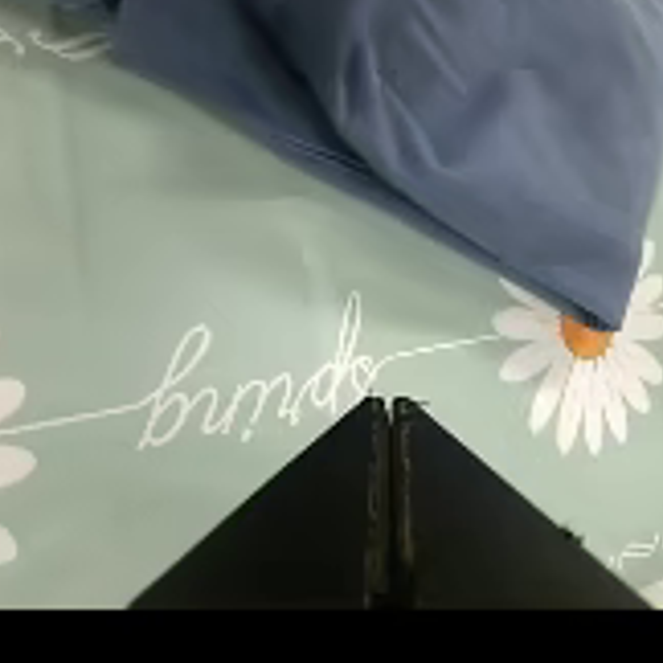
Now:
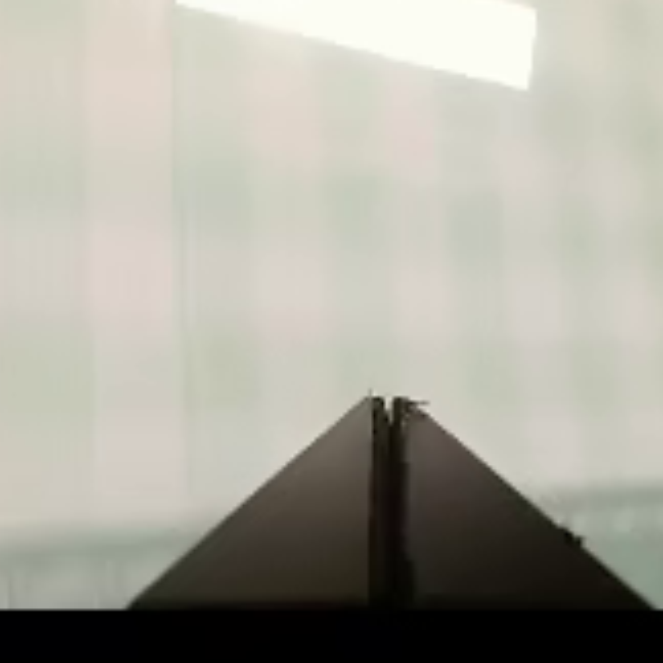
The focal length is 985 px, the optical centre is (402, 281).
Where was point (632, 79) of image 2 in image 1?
out of view
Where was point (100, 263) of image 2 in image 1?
out of view
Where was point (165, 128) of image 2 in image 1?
out of view
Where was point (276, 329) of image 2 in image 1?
out of view
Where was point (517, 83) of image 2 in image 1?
out of view
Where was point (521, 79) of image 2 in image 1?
out of view
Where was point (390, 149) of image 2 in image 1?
out of view
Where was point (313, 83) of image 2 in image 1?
out of view
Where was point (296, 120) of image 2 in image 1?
out of view
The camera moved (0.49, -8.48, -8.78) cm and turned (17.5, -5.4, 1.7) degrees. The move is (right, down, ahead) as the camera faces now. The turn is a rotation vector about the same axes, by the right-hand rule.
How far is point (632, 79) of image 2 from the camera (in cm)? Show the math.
Match in image 1: out of view, so can't triangulate
Depth ≈ 65.1 cm
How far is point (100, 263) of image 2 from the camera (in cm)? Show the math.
Match in image 1: out of view, so can't triangulate
Depth ≈ 41.9 cm
